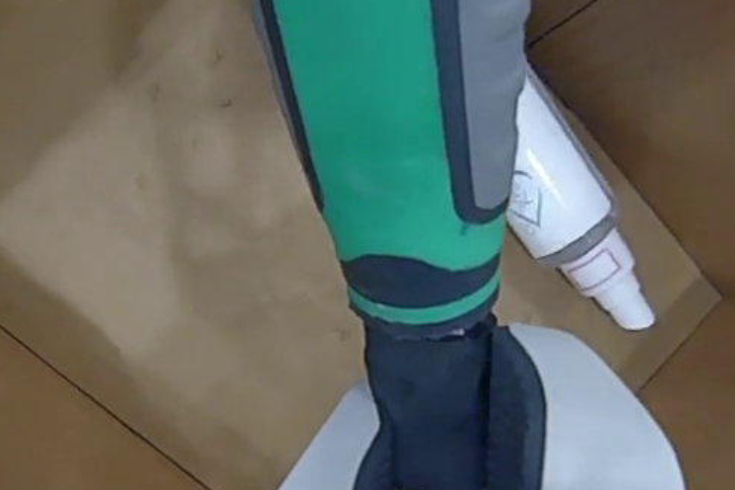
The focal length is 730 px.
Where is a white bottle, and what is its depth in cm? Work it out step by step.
Location: (561, 210)
Edges: (520, 240), (606, 184)
Apparent span = sqrt((606 - 520)^2 + (240 - 184)^2) = 103 px
Physical span: about 4.0 cm
Depth = focal length * physical span / apparent span = 730 * 4.0 / 103 = 28.3 cm
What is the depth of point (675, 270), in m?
0.335
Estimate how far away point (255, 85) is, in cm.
27.6
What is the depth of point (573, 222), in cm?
27.8
